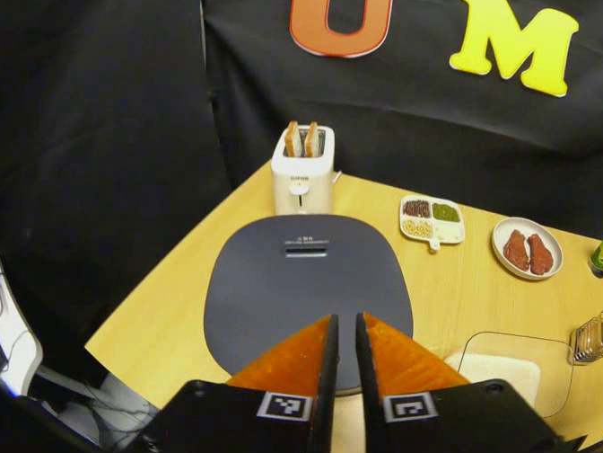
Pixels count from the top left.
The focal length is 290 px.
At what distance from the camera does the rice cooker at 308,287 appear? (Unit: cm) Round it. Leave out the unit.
28
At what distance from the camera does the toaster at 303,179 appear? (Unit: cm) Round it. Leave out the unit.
50
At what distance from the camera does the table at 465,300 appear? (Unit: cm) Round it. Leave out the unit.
43
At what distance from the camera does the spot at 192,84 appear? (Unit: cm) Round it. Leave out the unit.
72
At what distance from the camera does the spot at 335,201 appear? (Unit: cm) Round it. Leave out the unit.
65
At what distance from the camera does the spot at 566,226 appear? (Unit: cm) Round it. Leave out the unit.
61
